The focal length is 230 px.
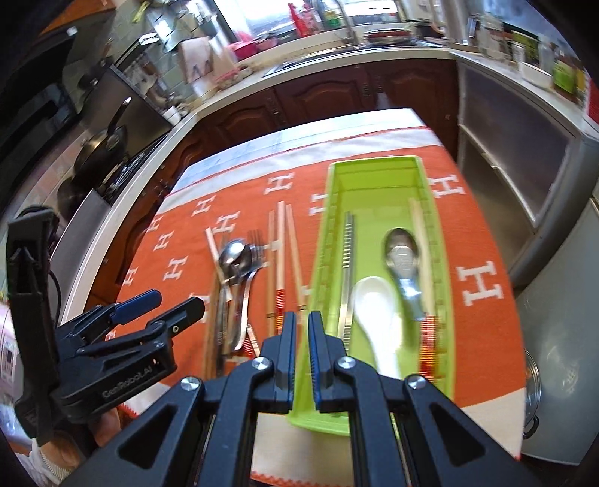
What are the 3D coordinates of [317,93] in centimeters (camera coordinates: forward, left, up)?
(71.1, -6.5, 63.0)

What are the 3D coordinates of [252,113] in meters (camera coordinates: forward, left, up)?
(0.789, 0.193, 0.592)

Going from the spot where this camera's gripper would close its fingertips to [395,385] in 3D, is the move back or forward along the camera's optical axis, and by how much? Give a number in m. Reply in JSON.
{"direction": "back", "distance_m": 0.061}

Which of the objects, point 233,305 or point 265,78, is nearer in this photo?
point 233,305

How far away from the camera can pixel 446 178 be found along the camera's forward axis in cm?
26.7

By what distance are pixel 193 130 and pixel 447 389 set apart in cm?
105.0

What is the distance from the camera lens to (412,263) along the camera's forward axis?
0.691 ft

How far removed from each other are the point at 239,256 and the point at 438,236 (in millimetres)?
238

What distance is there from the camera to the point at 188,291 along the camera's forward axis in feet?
1.036

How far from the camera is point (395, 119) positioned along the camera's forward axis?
40.0 centimetres

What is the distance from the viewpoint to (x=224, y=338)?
9.47 inches

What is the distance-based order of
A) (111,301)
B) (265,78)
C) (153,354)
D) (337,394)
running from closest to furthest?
1. (337,394)
2. (153,354)
3. (111,301)
4. (265,78)

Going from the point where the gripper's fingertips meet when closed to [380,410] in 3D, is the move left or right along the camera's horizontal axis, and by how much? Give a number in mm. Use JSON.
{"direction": "right", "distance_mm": 23}

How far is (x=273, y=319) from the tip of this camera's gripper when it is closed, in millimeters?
119

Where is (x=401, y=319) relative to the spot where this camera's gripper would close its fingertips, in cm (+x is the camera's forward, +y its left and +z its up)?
(6.6, -9.4, -2.1)

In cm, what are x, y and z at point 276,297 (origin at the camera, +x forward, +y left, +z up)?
(25.6, 2.7, -4.5)

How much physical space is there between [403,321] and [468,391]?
0.318 feet

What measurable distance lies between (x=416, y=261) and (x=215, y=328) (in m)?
0.239

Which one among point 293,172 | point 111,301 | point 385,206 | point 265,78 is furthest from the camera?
point 265,78

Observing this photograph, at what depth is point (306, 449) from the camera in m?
0.154

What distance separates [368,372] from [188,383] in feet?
0.208

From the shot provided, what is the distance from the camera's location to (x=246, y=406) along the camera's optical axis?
0.057m

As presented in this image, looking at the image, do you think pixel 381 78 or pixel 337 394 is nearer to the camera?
pixel 337 394

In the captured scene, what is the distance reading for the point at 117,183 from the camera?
58.2 centimetres

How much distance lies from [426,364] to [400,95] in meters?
0.924

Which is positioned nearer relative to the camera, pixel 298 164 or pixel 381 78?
pixel 298 164

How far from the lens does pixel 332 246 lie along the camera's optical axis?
245 mm
